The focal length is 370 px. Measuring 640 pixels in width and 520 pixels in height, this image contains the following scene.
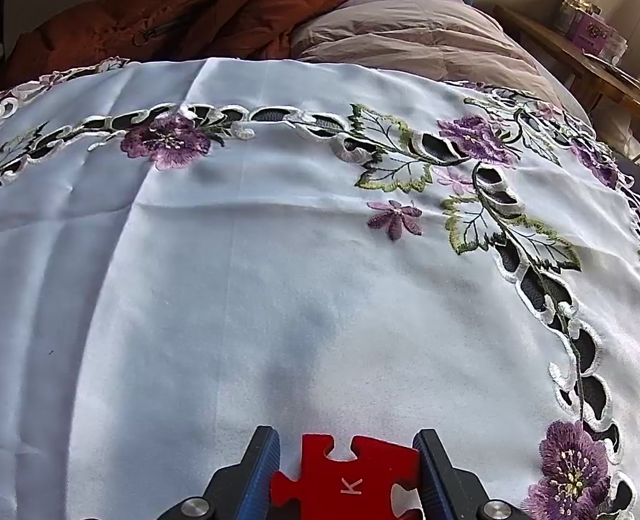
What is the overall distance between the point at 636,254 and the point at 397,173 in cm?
19.9

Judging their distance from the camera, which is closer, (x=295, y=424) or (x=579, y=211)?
(x=295, y=424)

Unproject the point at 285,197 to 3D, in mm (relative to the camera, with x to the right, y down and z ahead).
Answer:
(-17, -32, 185)

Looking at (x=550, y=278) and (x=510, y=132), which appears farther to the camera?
(x=510, y=132)

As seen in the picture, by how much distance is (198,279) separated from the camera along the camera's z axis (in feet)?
0.491

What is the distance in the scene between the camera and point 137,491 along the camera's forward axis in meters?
0.095

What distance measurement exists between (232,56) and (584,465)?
54.0cm

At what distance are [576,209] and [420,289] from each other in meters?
0.164

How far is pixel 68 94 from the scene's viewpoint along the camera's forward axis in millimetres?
250

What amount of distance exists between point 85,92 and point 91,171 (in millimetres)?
132

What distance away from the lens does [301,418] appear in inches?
4.72

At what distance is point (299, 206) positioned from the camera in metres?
0.182

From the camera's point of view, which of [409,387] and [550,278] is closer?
[409,387]

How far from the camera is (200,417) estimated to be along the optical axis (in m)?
0.115

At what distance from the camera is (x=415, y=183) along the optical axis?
0.671ft

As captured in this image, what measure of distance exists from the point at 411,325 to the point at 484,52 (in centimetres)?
41.7

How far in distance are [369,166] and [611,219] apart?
203 mm

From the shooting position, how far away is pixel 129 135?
20.8cm

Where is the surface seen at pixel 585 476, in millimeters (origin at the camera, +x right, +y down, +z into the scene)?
(115, 87, 110)

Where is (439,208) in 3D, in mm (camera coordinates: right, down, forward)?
(64, -30, 194)

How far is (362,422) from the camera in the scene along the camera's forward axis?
0.398 ft

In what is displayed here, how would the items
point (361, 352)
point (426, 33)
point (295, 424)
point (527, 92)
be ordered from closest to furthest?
point (295, 424) < point (361, 352) < point (527, 92) < point (426, 33)

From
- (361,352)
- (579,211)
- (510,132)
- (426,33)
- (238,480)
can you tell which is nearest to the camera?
(238,480)
